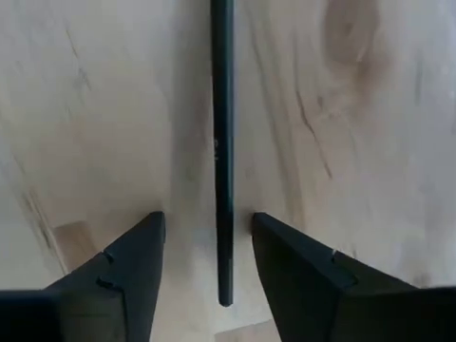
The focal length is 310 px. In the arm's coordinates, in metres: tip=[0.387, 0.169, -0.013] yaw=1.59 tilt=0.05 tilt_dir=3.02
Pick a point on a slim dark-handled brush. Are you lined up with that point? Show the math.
Slim dark-handled brush: pixel (222, 217)
Spot straight below the gripper: (213, 224)
Gap right in the image ≈ 0.002 m
Gap up in the image ≈ 0.008 m
Image right, in the arm's axes = (cos(yaw), sin(yaw)) = (cos(1.59), sin(1.59)) = (-0.019, 1.000)
Image up, in the arm's axes = (-sin(yaw), cos(yaw)) = (-1.000, -0.019)
Move = gap right · image right + gap up · image up = 0.002 · (-0.019, 1.000) + 0.008 · (-1.000, -0.019) = (-0.008, 0.002) m
Target = tip + move = (0.387, 0.169) + (-0.008, 0.002) = (0.379, 0.171) m
Distance to move = √((-0.008)² + 0.002²) = 0.008 m
Lined up (within 0.02 m)? 0.008 < 0.02, so yes
